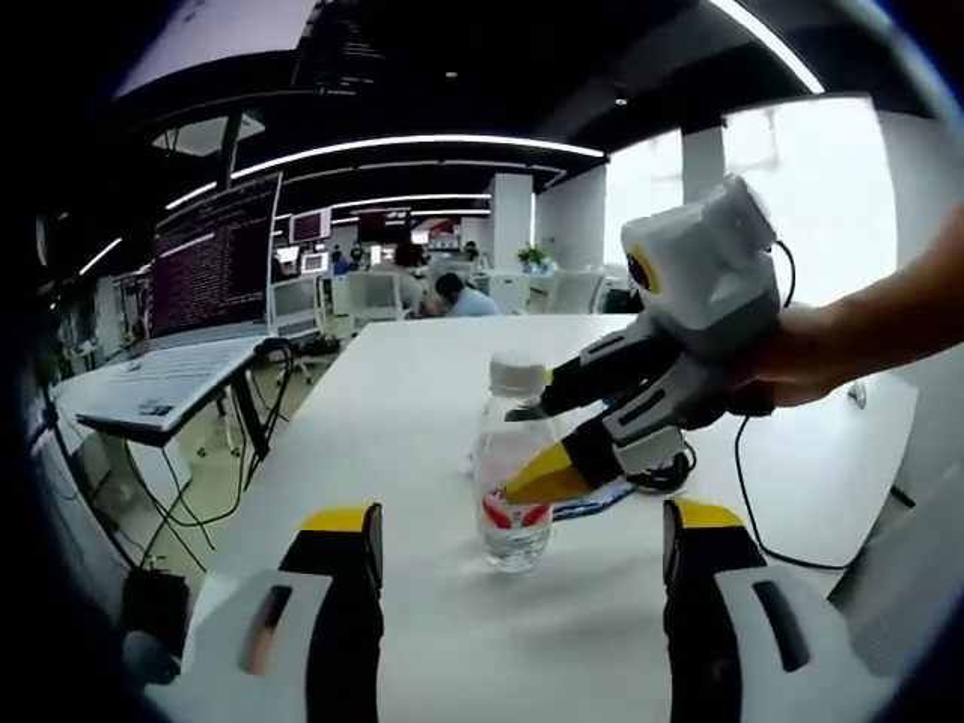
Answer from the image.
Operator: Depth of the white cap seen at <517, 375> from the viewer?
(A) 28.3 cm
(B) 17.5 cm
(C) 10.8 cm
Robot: (B)
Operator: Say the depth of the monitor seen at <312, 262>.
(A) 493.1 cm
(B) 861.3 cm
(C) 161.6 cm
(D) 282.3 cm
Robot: (D)
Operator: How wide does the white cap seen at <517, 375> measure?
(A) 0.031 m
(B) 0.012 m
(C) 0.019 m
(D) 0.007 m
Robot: (A)
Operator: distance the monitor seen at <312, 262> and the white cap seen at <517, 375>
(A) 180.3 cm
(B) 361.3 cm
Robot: (B)
